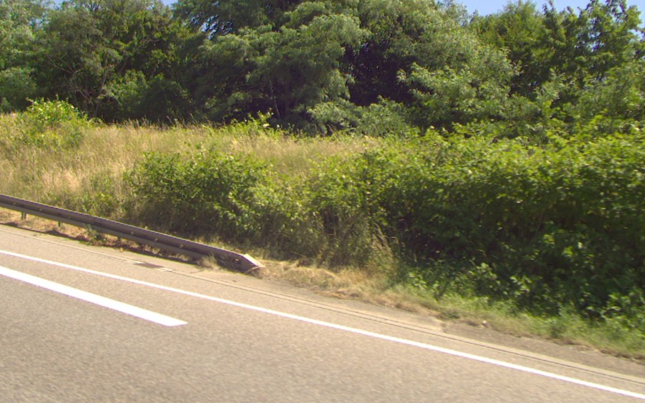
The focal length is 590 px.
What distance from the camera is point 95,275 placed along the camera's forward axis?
340 inches

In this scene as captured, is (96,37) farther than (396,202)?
Yes

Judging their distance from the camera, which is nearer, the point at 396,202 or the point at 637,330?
the point at 637,330

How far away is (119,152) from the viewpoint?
57.0 ft

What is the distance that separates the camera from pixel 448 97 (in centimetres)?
2610

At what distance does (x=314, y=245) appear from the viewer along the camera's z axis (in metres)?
11.5

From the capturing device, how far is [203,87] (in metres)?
26.6

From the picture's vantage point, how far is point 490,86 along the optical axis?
81.6ft

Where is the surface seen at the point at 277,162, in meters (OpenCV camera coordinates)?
(-1.17, -0.95, 15.03)

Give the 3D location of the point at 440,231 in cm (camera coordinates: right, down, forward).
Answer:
(220, 54, 1134)

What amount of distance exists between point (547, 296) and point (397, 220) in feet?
11.6

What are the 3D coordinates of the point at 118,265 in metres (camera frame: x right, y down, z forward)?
(-3.51, 1.06, 9.89)

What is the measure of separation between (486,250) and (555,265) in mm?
1262

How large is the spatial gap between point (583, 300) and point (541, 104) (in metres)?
17.3

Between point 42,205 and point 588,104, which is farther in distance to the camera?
point 588,104

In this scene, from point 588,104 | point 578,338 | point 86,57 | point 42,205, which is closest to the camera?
point 578,338

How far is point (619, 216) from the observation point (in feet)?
32.0

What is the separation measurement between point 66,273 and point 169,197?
574 centimetres

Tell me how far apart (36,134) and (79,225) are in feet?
27.5

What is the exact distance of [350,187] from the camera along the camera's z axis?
1154cm

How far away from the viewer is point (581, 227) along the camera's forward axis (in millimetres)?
9869

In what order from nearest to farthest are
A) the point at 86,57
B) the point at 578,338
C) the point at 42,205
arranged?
the point at 578,338, the point at 42,205, the point at 86,57

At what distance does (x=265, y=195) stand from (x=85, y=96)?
29123 mm
